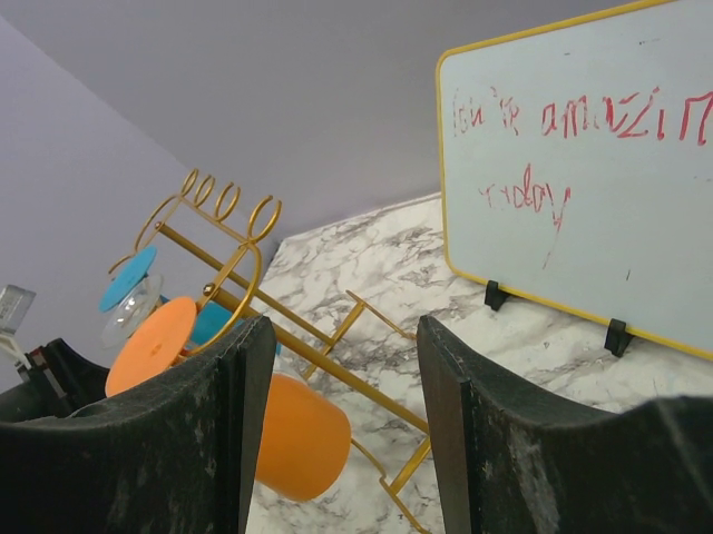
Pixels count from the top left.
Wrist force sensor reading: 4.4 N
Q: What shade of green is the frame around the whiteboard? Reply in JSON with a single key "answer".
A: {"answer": "The whiteboard's frame isn't green; it is yellow."}
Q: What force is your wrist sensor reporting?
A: My wrist sensor is reporting a force of 4.4 N.
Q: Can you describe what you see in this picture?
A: Two black gripper fingers are in front of a tilted gold metal rack holding items with orange and blue parts, with a whiteboard bearing red handwriting standing on a white marbled surface behind.
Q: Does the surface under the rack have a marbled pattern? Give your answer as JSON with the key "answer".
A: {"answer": "yes"}
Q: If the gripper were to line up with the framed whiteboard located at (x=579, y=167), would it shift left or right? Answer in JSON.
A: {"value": "right"}
